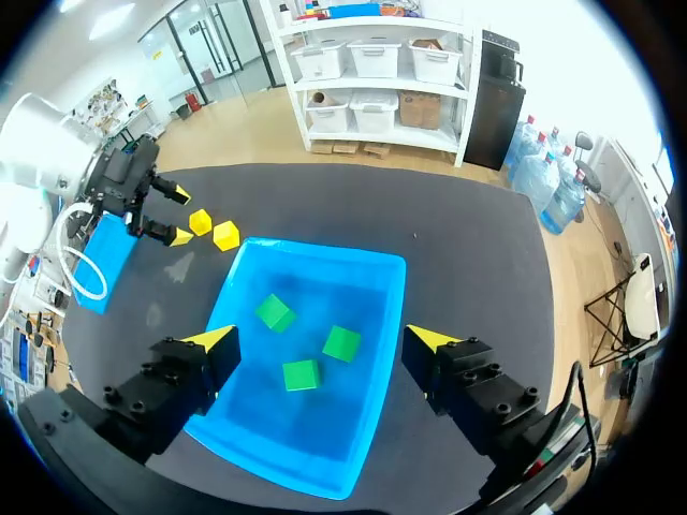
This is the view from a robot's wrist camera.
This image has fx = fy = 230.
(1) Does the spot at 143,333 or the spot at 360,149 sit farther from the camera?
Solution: spot at 360,149
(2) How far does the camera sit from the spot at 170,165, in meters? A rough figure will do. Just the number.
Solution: 2.1
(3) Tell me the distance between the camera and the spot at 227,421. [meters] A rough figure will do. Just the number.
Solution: 0.2
